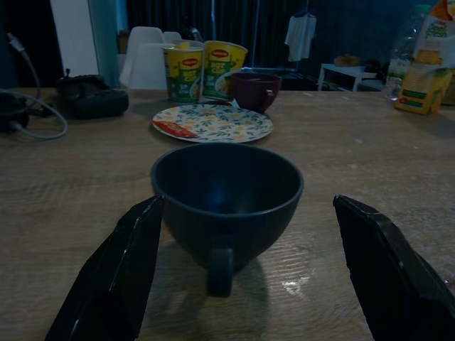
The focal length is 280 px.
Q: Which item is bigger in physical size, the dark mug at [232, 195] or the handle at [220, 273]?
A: dark mug
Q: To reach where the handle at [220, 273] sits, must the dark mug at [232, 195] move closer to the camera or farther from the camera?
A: closer
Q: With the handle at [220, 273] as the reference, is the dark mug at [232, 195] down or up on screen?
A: up
